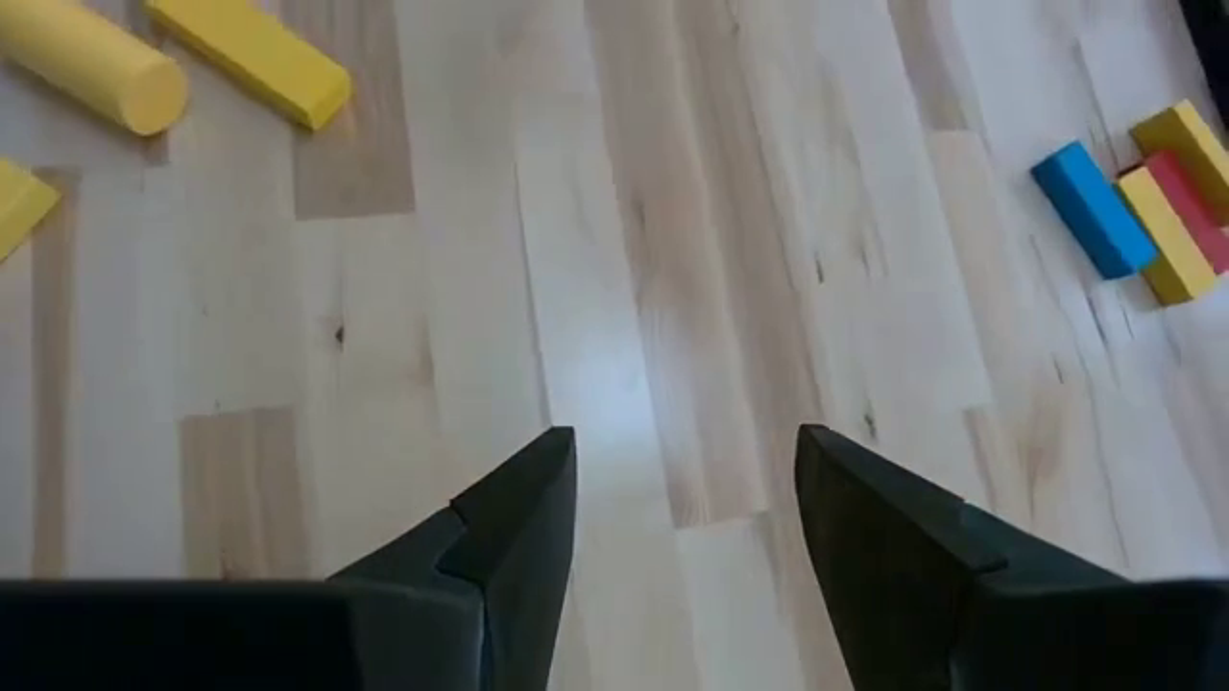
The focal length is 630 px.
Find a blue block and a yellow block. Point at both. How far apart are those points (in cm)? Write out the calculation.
Blue block: at (1103, 223), depth ≈ 32.9 cm
Yellow block: at (1180, 275), depth ≈ 33.4 cm
Difference in the image plane ≈ 5.3 cm
Depth difference = 33.4 - 32.9 = 0.5 cm
Total distance = sqrt(difference in the image plane^2 + depth difference^2) = sqrt(5.3^2 + 0.5^2) = 5.3 cm
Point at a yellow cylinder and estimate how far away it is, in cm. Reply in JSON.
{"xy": [62, 41], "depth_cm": 21.4}
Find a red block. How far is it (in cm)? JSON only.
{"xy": [1162, 164], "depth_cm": 35.0}
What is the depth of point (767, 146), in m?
0.31
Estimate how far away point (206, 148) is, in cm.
24.4
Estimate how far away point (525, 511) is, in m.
0.07
